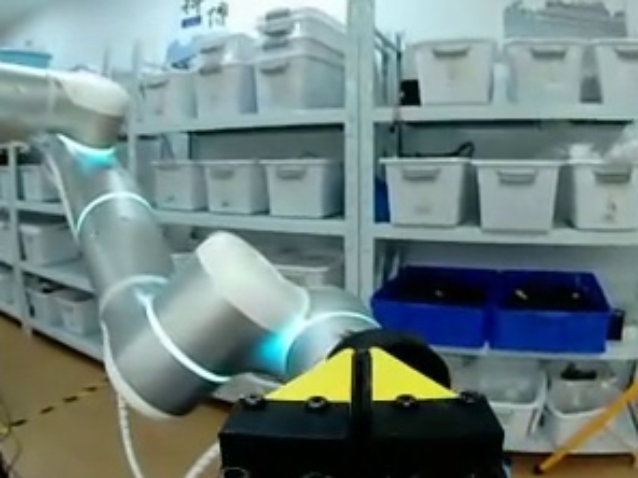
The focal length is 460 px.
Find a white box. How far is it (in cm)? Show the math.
Position in the image: (304, 186)
Endpoints: (302, 160), (302, 216)
Span in pixels = 216 − 160 = 56 px
Actual span ≈ 22.0 cm
Depth = focal length × actual span / span in pixels = 460 × 22.0 / 56 = 180.7 cm
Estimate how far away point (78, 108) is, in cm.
50.7
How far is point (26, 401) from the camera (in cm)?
165.9
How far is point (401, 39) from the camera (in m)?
2.115
